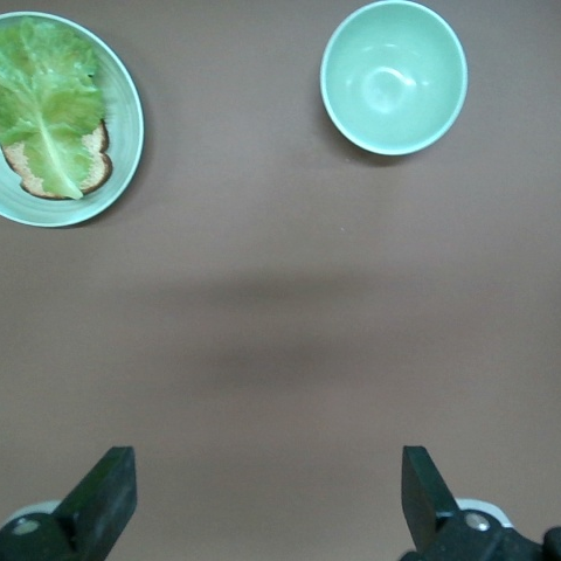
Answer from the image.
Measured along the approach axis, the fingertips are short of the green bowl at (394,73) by 30.6 cm.
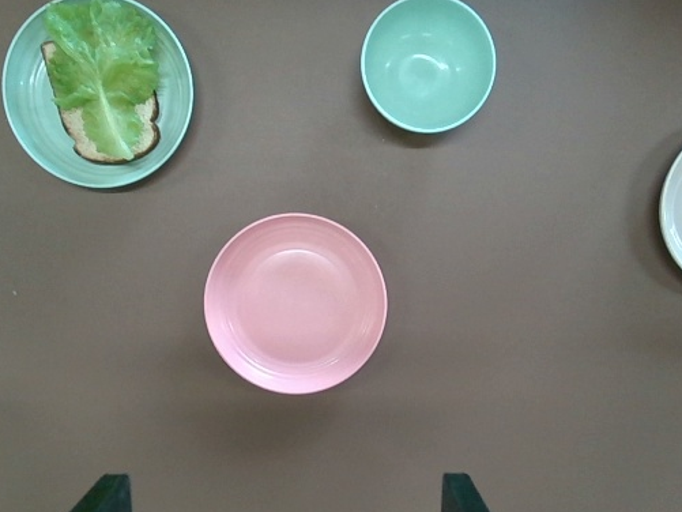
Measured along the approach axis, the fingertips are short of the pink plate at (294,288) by 43.4 cm.
